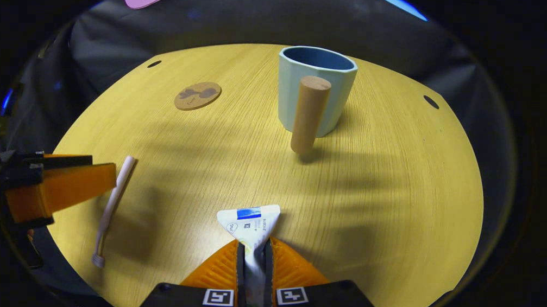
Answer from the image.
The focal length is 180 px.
Which is at less depth: the coaster seen at (197, 95) or the light blue cup seen at (316, 87)?
a) the light blue cup
b) the coaster
a) the light blue cup
how about the white toothpaste tube seen at (250, 225), is it farther than 7 centimeters from the camera
a) No
b) Yes
b) Yes
Guess how far the point at (270, 121) is from the lens.
a) 13.3 centimeters
b) 22.0 centimeters
b) 22.0 centimeters
The wooden peg handle seen at (308, 114) — depth?
a) 25.0 centimeters
b) 35.2 centimeters
c) 12.7 centimeters
d) 17.8 centimeters
c) 12.7 centimeters
